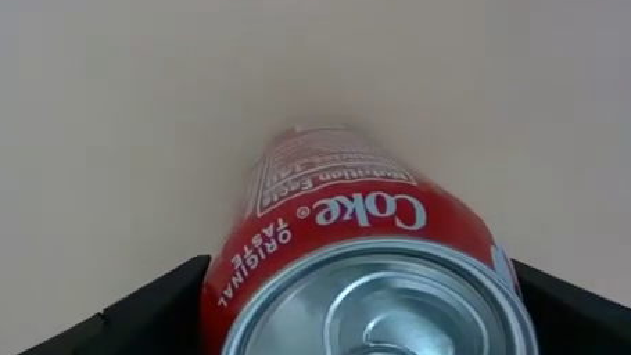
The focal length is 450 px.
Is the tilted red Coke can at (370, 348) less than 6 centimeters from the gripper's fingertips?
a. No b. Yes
b. Yes
